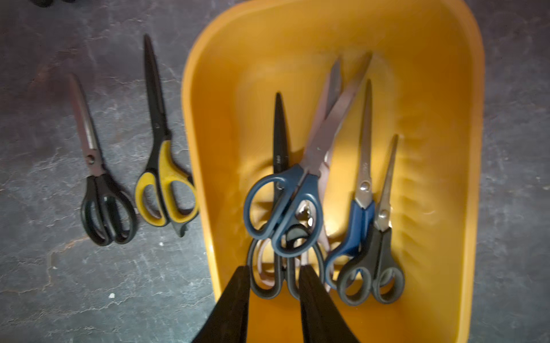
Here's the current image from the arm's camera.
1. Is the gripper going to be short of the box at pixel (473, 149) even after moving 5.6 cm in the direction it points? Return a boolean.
false
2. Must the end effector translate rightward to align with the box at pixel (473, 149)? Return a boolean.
true
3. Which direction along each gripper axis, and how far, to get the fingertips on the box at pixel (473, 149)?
right: 10.7 cm; up: 5.1 cm; forward: 3.5 cm
